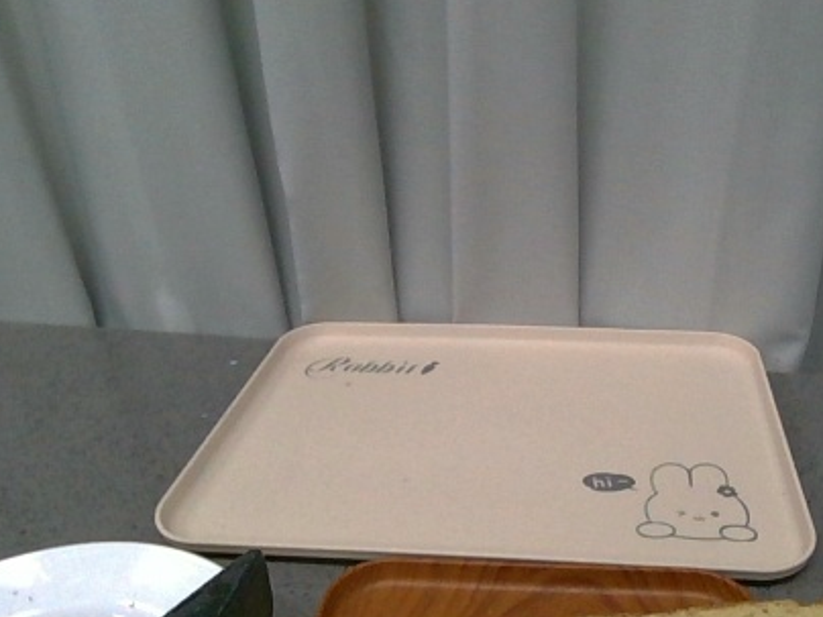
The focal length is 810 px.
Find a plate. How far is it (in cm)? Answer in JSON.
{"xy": [66, 593], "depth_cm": 41.1}
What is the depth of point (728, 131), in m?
0.56
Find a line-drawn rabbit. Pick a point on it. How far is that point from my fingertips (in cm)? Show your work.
Where the fingertips would meet: at (586, 569), depth ~ 10.0 cm
Line-drawn rabbit: at (691, 501), depth ~ 49.3 cm
Ahead = object depth - fingertip depth = 49.3 - 10.0 = 39.3 cm
Right of the fingertips ~ 9.4 cm
Down from the fingertips ~ 4.7 cm
Straight-line distance = sqrt(ahead**2 + right**2 + down**2) = sqrt(39.3**2 + 9.4**2 + 4.7**2) = 40.7 cm
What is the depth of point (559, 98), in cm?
55.2
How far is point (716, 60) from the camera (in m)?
0.53
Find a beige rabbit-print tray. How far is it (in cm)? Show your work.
Position in the image: (469, 440)
Edges: (215, 429), (791, 459)
Size in the image = sqrt((791 - 215)**2 + (459 - 429)**2) = 577 px
Real size ~ 38.3 cm
Distance = focal length * real size / size in the image = 810 * 38.3 / 577 = 53.8 cm
